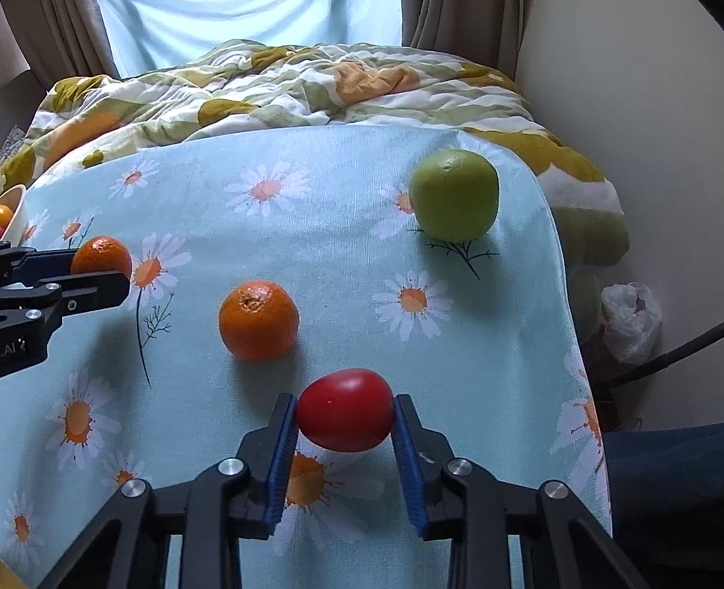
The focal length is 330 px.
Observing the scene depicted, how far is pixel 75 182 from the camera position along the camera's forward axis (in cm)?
24.9

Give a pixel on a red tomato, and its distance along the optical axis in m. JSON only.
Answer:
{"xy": [345, 409], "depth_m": 0.102}

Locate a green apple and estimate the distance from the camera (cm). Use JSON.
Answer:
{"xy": [454, 194], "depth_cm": 15.4}

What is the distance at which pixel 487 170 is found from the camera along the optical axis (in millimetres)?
152

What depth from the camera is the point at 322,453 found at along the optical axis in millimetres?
126

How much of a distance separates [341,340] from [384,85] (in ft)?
2.430

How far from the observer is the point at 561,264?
134 mm

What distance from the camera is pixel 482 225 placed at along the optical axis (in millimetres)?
162

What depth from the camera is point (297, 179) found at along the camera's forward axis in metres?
0.219

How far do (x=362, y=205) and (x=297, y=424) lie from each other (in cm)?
14.2

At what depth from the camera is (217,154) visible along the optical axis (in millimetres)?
244

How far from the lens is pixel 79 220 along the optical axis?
0.212m

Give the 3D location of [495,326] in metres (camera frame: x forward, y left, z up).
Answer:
(0.159, -0.068, -0.015)

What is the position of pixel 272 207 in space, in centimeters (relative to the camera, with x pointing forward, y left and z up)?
(20.4, 5.7, 5.7)

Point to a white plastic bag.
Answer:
(631, 321)

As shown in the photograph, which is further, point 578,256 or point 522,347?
point 578,256

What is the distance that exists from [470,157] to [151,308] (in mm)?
195

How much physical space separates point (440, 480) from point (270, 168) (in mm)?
228

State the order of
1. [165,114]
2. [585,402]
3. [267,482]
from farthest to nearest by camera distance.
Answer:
[165,114] > [585,402] > [267,482]

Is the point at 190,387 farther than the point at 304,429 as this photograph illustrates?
Yes
